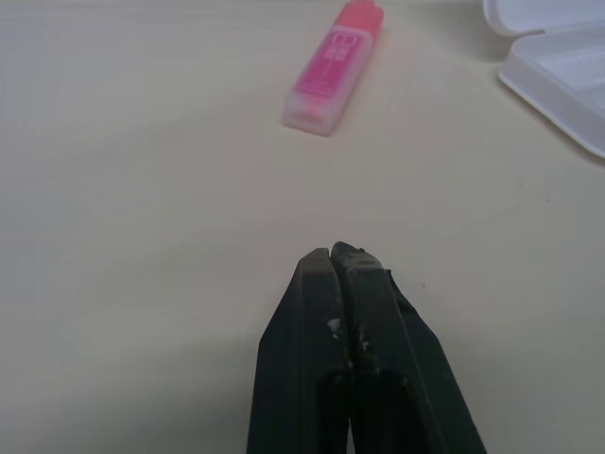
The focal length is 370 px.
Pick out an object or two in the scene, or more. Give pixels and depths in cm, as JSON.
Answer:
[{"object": "case", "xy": [558, 80], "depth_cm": 17.3}]

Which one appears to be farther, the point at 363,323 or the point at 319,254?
the point at 319,254

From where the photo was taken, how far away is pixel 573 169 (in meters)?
0.158

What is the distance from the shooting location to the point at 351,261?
0.079m

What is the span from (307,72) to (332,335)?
0.457 ft

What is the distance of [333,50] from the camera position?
0.181 m

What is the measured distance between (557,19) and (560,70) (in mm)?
27

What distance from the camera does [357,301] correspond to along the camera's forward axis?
6.7 centimetres

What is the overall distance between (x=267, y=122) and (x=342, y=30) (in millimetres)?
72

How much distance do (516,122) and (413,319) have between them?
0.495ft

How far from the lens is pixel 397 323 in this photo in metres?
0.064

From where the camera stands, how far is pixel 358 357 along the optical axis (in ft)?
0.196

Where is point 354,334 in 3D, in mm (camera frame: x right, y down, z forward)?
(9, 18, 62)

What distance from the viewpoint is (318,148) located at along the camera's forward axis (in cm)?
15.9

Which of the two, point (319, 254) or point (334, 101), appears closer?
point (319, 254)

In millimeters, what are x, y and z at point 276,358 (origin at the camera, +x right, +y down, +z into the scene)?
(-4, 21, 61)

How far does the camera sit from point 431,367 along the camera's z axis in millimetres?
60

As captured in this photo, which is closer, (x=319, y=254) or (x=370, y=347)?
(x=370, y=347)
